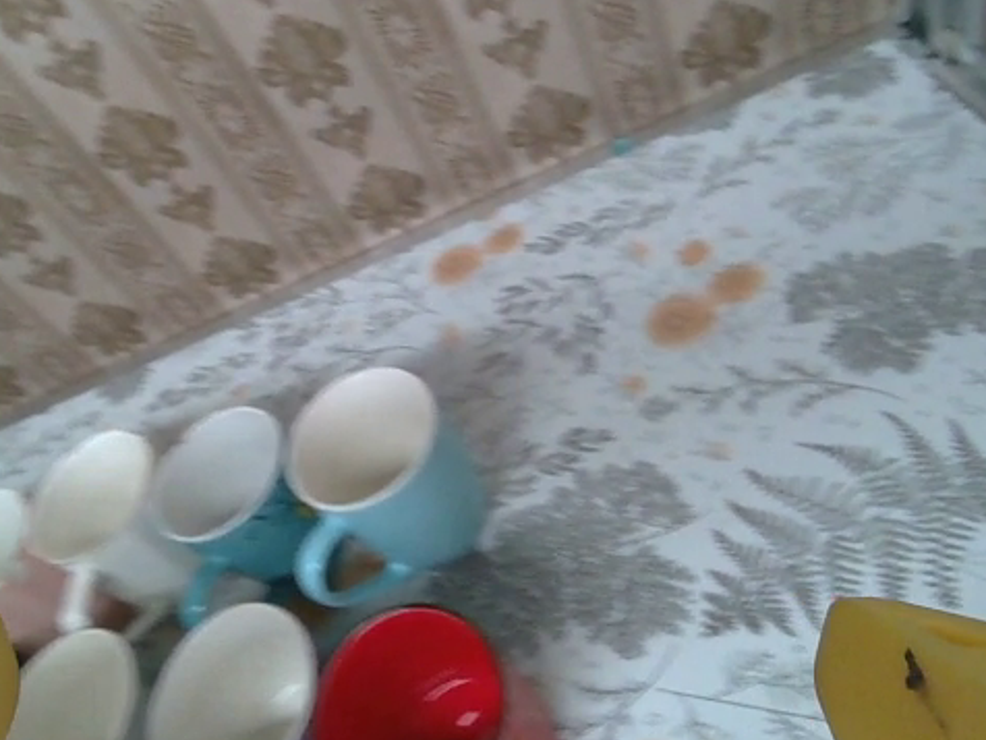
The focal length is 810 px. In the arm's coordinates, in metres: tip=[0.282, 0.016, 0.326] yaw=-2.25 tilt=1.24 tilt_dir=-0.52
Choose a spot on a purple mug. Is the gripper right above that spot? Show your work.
Purple mug: at (237, 689)
Going straight down, the gripper lands: below the picture
Error right in the picture ≈ -0.214 m
Error up in the picture ≈ 0.114 m
Picture right, in the arm's axes = (cos(yaw), sin(yaw)) = (cos(-2.25), sin(-2.25)) = (-0.628, -0.778)
Picture up, in the arm's axes = (-sin(yaw), cos(yaw)) = (0.778, -0.628)
Move = error right · picture right + error up · picture up = -0.214 · (-0.628, -0.778) + 0.114 · (0.778, -0.628) = (0.223, 0.095) m
Goal = tip + move = (0.282, 0.016) + (0.223, 0.095) = (0.505, 0.111) m
Distance to move = √(0.223² + 0.095²) = 0.242 m
Lined up (within 0.02 m)? 0.242 ≥ 0.02, so no
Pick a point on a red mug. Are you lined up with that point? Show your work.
Red mug: at (433, 738)
Going straight down, the gripper lands: below the picture
Error right in the picture ≈ -0.128 m
Error up in the picture ≈ 0.090 m
Picture right, in the arm's axes = (cos(yaw), sin(yaw)) = (cos(-2.25), sin(-2.25)) = (-0.628, -0.778)
Picture up, in the arm's axes = (-sin(yaw), cos(yaw)) = (0.778, -0.628)
Move = error right · picture right + error up · picture up = -0.128 · (-0.628, -0.778) + 0.090 · (0.778, -0.628) = (0.150, 0.043) m
Goal = tip + move = (0.282, 0.016) + (0.150, 0.043) = (0.432, 0.059) m
Distance to move = √(0.150² + 0.043²) = 0.156 m
Lined up (within 0.02 m)? 0.156 ≥ 0.02, so no
